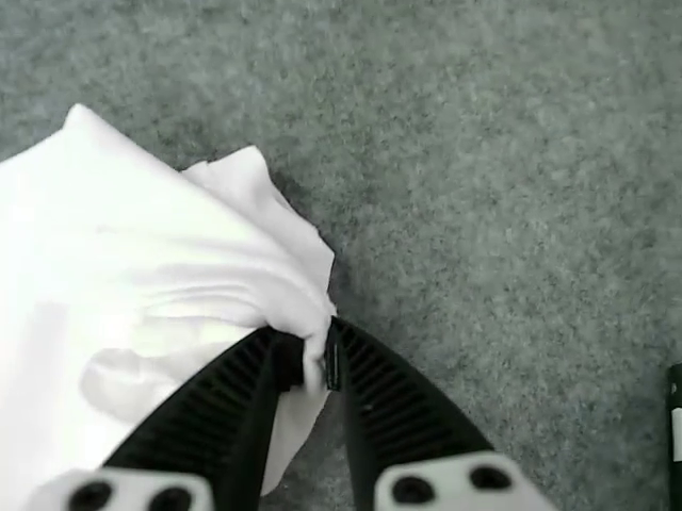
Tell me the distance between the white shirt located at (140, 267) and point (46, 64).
~4.4 inches
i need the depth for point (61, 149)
~6.0 inches
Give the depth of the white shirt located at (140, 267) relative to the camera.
~5.6 inches
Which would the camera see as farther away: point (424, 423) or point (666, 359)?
Point (666, 359)
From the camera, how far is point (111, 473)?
~2.9 inches
